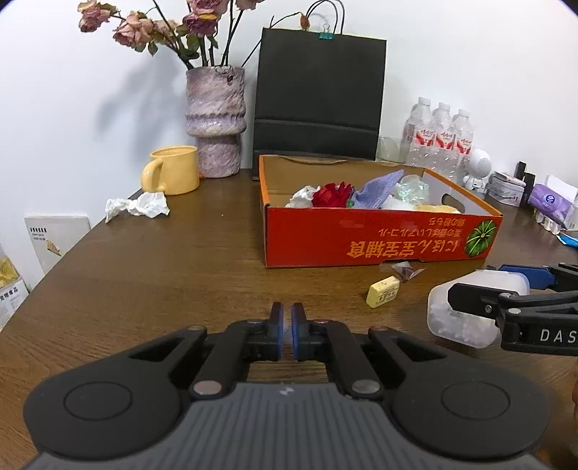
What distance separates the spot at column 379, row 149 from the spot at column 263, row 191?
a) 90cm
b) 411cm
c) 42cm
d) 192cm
c) 42cm

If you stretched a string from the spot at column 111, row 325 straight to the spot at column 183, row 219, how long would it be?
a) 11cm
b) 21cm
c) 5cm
b) 21cm

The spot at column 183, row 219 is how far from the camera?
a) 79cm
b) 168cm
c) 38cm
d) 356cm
c) 38cm

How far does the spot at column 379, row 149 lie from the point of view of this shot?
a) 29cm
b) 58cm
b) 58cm

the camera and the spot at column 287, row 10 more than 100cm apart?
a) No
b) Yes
a) No

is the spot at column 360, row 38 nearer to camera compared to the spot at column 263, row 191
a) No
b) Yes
a) No

